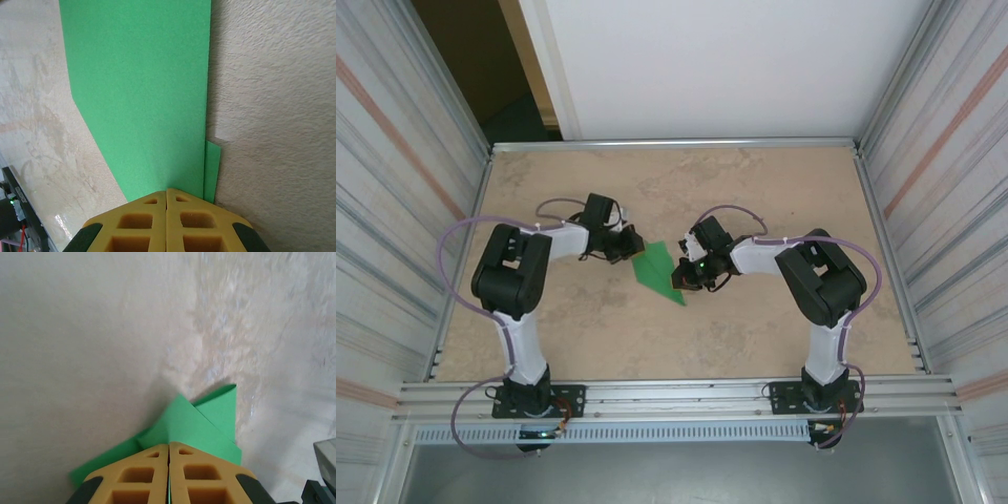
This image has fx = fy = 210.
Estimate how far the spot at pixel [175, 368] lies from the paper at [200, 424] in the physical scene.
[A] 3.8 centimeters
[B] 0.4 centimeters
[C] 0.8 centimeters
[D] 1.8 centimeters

[A] 3.8 centimeters

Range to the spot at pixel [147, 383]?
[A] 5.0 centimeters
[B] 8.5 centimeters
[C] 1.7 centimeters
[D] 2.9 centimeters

[B] 8.5 centimeters

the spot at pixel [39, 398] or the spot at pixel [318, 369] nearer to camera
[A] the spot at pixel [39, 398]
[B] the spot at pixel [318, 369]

[A] the spot at pixel [39, 398]

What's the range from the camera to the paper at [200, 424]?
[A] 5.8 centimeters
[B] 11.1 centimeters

[B] 11.1 centimeters

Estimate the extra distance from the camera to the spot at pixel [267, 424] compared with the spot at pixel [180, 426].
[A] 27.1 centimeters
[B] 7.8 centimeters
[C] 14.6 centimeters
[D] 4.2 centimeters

[B] 7.8 centimeters

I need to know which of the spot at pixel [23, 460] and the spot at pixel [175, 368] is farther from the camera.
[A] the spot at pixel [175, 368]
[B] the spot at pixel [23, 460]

[A] the spot at pixel [175, 368]

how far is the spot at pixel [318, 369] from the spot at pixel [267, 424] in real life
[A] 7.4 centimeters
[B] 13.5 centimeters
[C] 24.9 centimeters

[B] 13.5 centimeters

